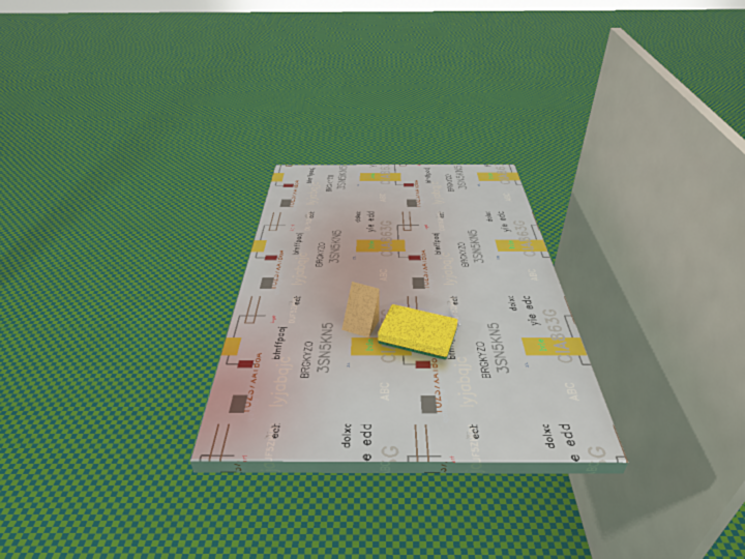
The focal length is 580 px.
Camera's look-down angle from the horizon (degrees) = 39
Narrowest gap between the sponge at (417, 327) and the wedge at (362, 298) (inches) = 0.6
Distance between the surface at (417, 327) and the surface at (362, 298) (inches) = 3.9
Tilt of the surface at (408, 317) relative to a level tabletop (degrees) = 0
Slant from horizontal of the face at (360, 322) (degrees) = 57
